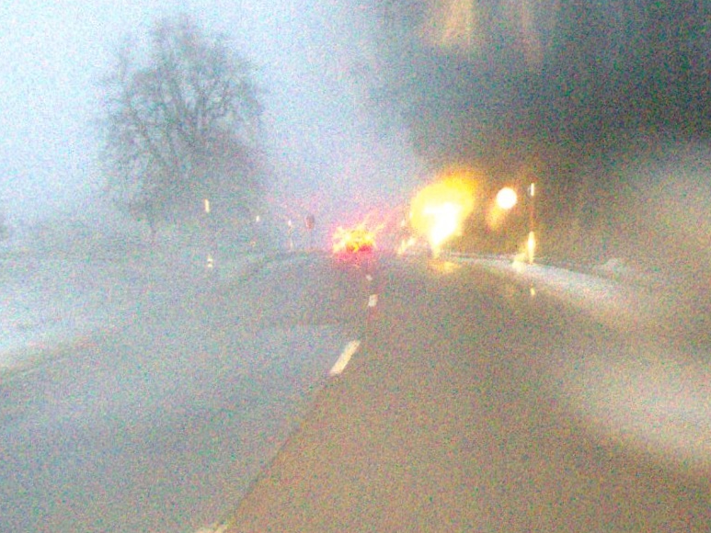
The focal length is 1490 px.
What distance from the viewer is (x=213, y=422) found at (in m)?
11.9

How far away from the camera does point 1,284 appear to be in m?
37.6

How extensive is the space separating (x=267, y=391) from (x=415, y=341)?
5839mm

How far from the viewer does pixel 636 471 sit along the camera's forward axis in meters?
9.06

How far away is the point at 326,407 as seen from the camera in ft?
41.2

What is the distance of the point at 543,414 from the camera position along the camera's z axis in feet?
38.8

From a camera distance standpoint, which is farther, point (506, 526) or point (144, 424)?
point (144, 424)

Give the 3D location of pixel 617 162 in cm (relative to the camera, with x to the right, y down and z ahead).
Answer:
(827, -312, 4628)

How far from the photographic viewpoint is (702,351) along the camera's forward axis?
15.8 metres

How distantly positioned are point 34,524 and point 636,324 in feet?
43.9

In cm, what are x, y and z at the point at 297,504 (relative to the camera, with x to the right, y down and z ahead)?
(-31, 125, 831)

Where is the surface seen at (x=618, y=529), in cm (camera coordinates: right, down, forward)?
(131, 125, 735)

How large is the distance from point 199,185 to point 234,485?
107 feet

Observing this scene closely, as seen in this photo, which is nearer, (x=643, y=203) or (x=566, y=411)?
(x=566, y=411)

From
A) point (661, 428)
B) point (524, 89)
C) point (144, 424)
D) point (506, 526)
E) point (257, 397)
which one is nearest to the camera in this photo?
point (506, 526)

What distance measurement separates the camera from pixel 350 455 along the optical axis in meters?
10.2

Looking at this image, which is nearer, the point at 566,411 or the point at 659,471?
the point at 659,471

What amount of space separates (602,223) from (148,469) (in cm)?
4265

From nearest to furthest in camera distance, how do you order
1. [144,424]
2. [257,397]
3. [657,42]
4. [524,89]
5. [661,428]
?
[661,428] → [144,424] → [257,397] → [657,42] → [524,89]

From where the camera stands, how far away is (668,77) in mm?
44183

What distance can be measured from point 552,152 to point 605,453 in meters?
38.3

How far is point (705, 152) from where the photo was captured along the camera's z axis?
39.7m

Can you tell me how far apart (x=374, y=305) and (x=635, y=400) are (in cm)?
1535
